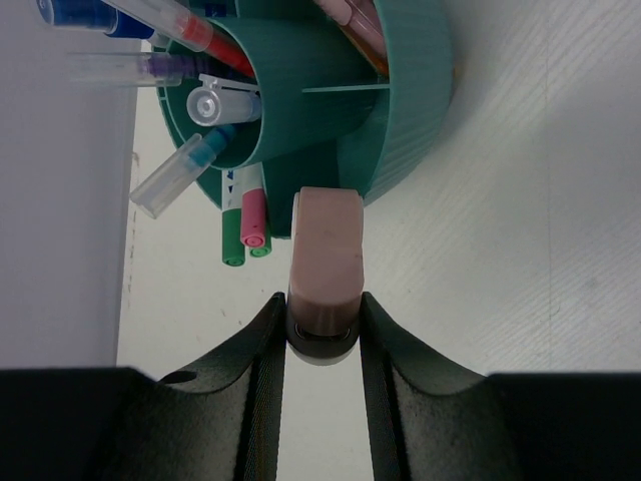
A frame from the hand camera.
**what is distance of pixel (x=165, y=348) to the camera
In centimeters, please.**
59.1 cm

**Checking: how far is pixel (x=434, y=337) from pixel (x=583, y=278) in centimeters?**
11.2 cm

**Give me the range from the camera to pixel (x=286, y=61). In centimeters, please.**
16.1 cm

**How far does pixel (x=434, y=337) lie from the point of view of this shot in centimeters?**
29.8 cm

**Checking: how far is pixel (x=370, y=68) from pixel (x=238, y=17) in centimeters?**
7.2 cm

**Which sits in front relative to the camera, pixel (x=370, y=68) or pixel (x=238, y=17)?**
pixel (x=238, y=17)

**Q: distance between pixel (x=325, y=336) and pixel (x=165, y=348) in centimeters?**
53.7 cm

